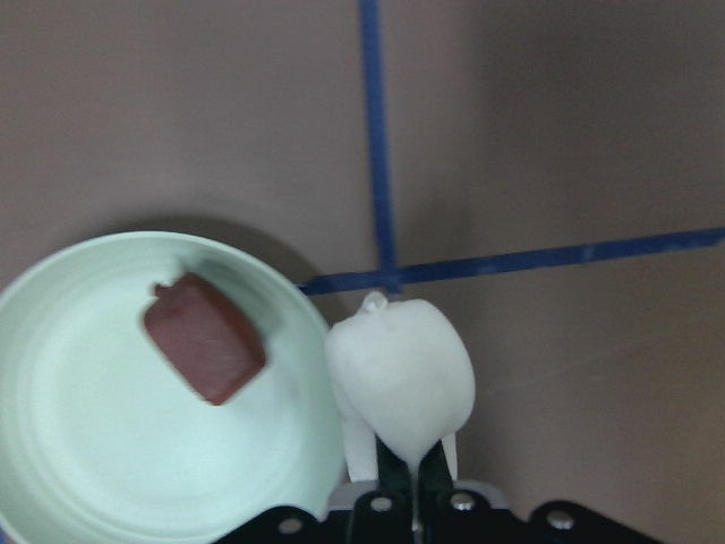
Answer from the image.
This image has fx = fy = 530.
**Are the camera and point column 438, row 486 separated by more than 0.049 meters?**
yes

**What's the camera depth reading for point column 341, row 288 (m)? A rough figure will do.**
0.28

**Could you estimate how far point column 573, row 355 is from the camera (m)? A rough figure will do.**
0.30

**Say how far point column 411, row 137 is from point column 438, row 486. [m] A rough figure will do.**
0.19

